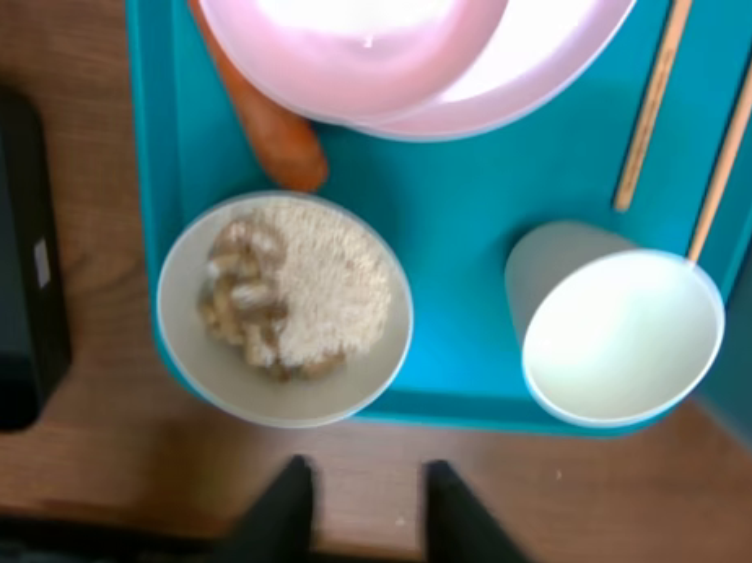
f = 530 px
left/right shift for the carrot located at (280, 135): 0.039 m to the left
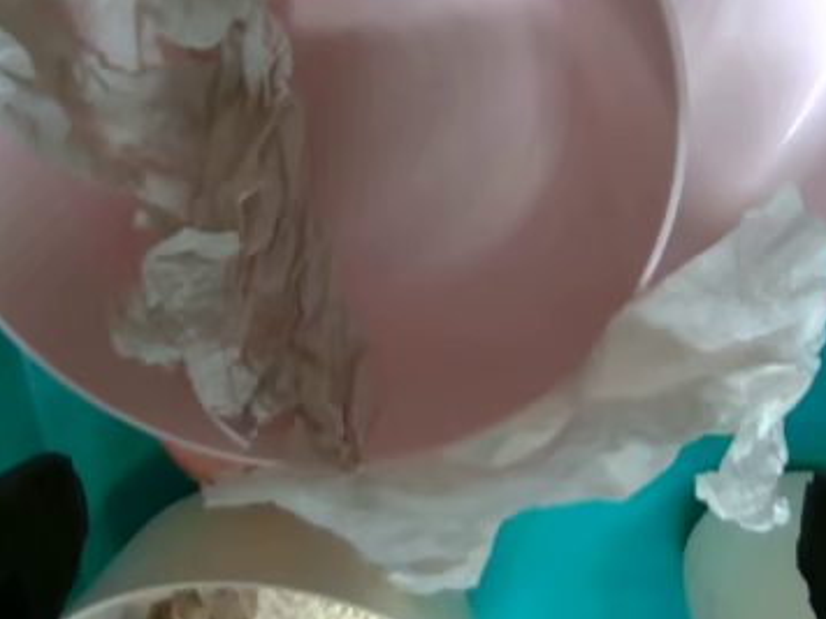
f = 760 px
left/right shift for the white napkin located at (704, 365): 0.040 m to the right
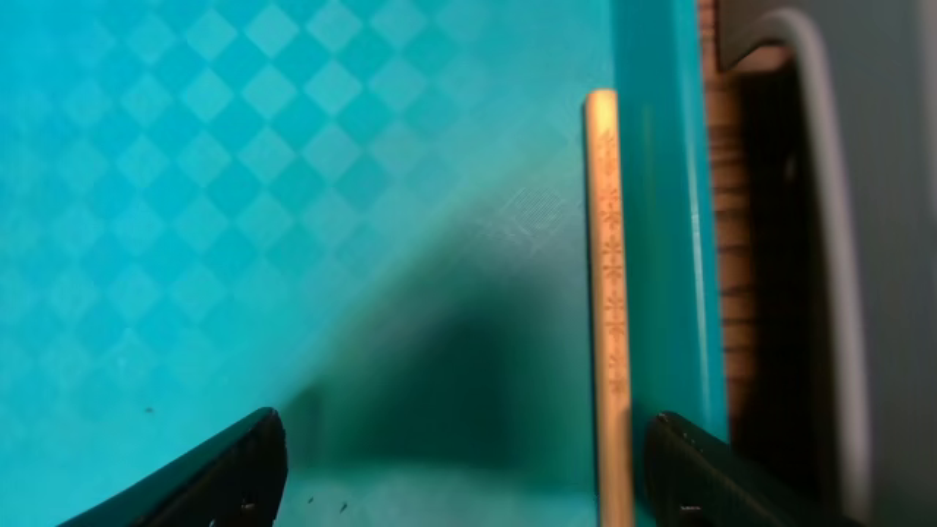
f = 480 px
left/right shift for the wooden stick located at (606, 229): 0.033 m to the right
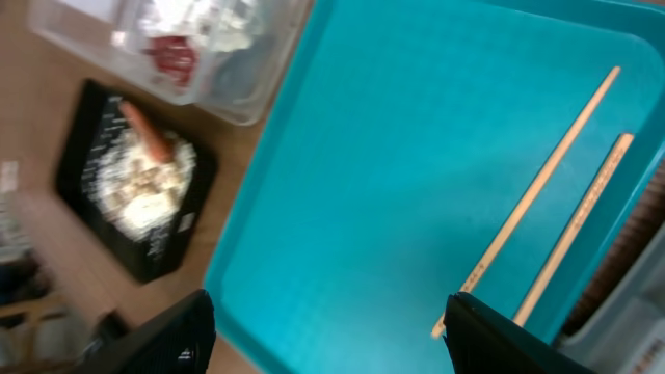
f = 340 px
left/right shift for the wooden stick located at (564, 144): 0.172 m to the right
